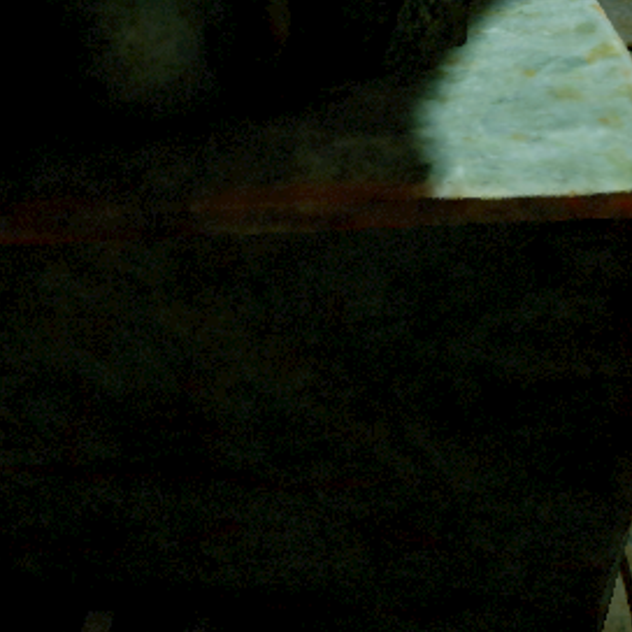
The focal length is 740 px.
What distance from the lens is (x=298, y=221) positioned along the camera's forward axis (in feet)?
2.01

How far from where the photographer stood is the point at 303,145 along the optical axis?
0.66 metres

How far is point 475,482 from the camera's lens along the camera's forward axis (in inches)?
32.7

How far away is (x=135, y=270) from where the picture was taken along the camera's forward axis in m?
0.65

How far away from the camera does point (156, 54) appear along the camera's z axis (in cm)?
67

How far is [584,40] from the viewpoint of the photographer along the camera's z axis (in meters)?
0.81

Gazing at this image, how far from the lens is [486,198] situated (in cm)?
60

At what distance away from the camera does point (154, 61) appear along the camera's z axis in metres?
0.67
